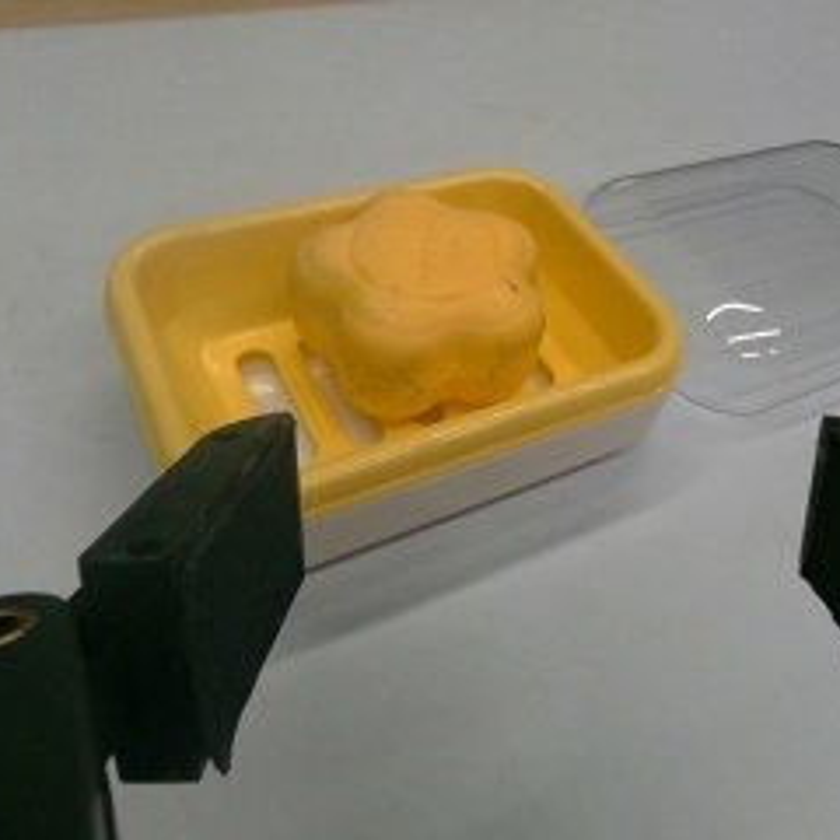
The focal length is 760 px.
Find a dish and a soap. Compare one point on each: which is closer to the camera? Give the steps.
Dish: pixel (253, 299), depth ≈ 20.9 cm
Soap: pixel (421, 302), depth ≈ 17.3 cm
Comparison: 17.3 < 20.9
Answer: soap
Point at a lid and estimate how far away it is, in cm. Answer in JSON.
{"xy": [789, 264], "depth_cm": 28.0}
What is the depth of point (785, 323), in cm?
25.8
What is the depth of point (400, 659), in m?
0.17
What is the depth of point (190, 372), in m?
0.20
